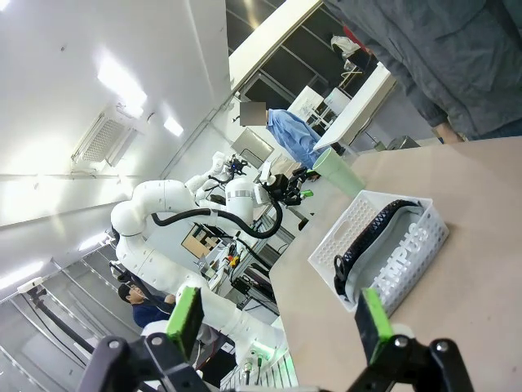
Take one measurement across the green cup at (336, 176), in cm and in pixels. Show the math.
Real size ~ 7.2 cm
Edge pixels: (331, 182), (348, 165)
Size in pixels = sqrt((348 - 331)**2 + (182 - 165)**2) = 24 px
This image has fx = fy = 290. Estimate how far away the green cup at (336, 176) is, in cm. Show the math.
Depth = focal length * real size / size in pixels = 290 * 7.2 / 24 = 87.0 cm
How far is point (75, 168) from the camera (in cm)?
254.2
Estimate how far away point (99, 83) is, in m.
2.033
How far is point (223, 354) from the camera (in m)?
2.043
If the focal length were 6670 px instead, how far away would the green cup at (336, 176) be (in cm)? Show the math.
Depth = focal length * real size / size in pixels = 6670 * 7.2 / 24 = 2001.0 cm
